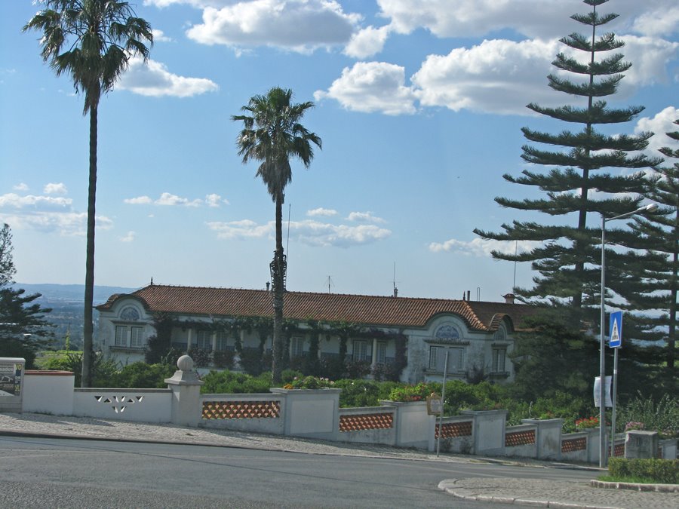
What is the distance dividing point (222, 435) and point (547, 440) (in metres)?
13.5

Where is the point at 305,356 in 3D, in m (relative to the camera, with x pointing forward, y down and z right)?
(52.34, 6.18, -2.08)

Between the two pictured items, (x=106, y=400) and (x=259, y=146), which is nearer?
(x=106, y=400)

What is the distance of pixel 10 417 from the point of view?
17.9 metres

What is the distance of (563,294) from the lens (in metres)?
44.8

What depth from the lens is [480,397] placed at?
36.2m

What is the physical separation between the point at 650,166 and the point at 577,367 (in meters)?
12.4

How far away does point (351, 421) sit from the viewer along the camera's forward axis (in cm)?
2298

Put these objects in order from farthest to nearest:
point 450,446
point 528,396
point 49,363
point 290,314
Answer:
1. point 290,314
2. point 528,396
3. point 49,363
4. point 450,446

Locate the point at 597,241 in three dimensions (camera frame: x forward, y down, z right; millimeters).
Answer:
(44812, -666, 13416)

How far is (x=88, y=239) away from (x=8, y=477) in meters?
16.8

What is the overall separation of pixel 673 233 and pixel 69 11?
37.2 metres

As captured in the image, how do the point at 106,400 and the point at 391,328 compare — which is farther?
the point at 391,328

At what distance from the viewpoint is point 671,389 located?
4778cm

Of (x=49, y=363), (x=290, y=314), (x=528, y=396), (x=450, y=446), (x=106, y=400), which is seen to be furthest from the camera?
(x=290, y=314)

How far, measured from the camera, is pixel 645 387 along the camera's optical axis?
46.2 metres

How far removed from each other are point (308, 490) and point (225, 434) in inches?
353

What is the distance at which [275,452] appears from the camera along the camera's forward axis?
707 inches

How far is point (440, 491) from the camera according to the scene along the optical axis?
12797mm

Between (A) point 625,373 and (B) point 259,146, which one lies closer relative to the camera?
(B) point 259,146

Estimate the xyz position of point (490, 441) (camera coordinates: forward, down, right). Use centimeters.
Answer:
(2642, 573, 463)

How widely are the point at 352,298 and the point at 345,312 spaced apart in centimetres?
205

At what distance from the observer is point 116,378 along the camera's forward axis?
26922mm
